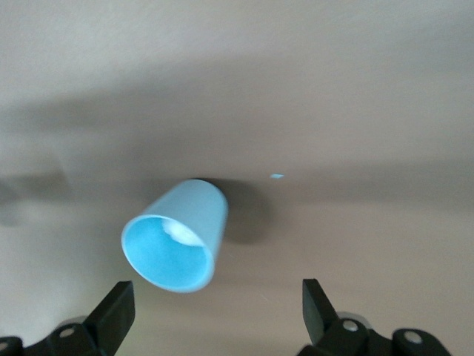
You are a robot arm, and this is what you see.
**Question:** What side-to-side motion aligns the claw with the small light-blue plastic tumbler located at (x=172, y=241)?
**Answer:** 5.0 centimeters left.

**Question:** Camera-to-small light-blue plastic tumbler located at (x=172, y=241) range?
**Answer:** Approximately 26.6 centimeters.

